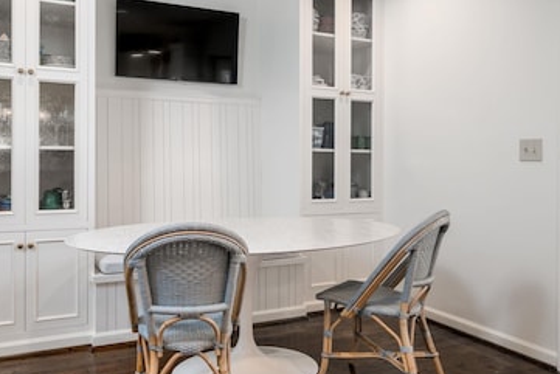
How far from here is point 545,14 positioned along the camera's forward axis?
3049mm

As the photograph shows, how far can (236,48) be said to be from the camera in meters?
4.00

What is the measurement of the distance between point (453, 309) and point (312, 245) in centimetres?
183

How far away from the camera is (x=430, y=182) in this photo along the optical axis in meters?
3.76

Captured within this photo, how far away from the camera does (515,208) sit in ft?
10.6

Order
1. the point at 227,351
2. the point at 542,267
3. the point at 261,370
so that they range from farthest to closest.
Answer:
the point at 542,267
the point at 261,370
the point at 227,351

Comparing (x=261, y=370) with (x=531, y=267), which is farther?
(x=531, y=267)

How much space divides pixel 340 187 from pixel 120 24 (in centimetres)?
198

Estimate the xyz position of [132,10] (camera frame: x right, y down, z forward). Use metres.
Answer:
(-1.05, -1.26, 3.56)

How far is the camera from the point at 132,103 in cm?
355

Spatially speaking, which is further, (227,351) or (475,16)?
(475,16)

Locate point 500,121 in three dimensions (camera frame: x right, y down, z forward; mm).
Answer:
(1298, -392, 3300)

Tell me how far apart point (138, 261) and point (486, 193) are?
240 cm

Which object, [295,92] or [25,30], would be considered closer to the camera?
[25,30]

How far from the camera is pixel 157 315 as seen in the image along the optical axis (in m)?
1.88

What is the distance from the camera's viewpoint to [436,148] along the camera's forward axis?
3.71m

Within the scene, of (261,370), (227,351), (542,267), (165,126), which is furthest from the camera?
(165,126)

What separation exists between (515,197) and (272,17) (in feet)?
6.92

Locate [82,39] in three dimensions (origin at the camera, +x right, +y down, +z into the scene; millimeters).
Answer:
(-1155, -864, 2901)

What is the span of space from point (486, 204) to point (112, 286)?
235 cm

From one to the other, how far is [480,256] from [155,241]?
2.39m

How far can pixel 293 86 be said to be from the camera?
3.75m

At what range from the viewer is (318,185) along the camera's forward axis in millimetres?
3879
